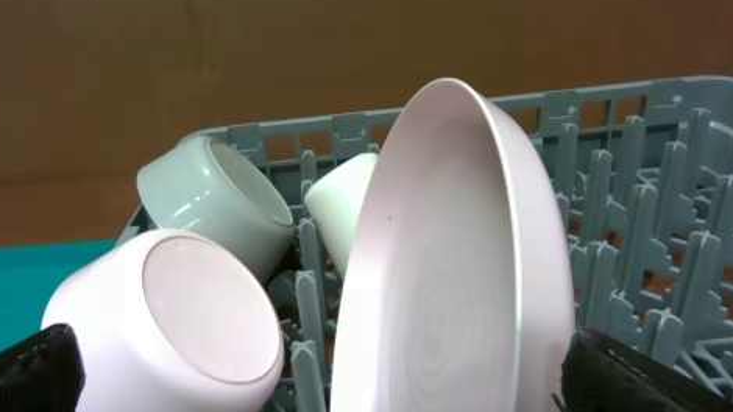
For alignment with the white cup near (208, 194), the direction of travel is left.
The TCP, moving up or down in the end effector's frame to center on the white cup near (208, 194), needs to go 69 millimeters down.
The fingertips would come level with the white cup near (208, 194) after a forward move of 197 millimeters.
